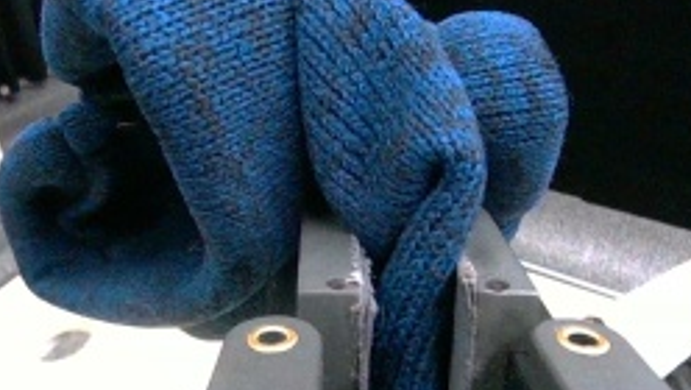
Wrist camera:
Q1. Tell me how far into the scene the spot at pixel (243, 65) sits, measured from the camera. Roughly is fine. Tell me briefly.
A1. It's 0.09 m away.

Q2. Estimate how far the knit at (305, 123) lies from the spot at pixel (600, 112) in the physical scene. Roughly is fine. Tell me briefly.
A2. The distance is about 1.41 m.

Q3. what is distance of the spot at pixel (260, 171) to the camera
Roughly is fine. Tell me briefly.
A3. I'd say 0.09 m.

